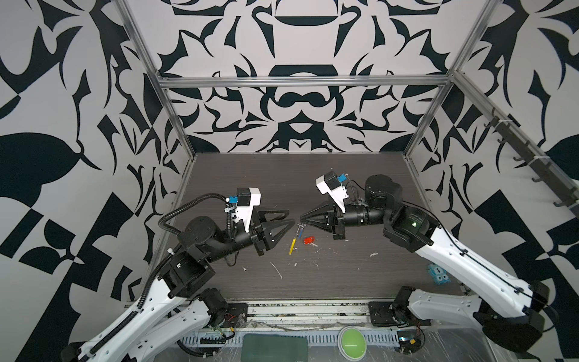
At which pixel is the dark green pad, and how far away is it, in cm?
(253, 345), 68.9 cm
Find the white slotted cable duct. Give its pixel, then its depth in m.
(193, 338), 0.717 m
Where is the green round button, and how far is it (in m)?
(350, 339), 0.692 m
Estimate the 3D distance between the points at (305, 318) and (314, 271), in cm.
15.8
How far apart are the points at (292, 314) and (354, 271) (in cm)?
26.9
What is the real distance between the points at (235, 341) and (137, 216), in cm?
55.9
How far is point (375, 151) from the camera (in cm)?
127.6
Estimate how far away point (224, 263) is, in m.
0.537
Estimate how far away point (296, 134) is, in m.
1.179
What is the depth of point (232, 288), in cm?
81.7
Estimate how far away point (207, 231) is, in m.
0.427
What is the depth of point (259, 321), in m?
0.745
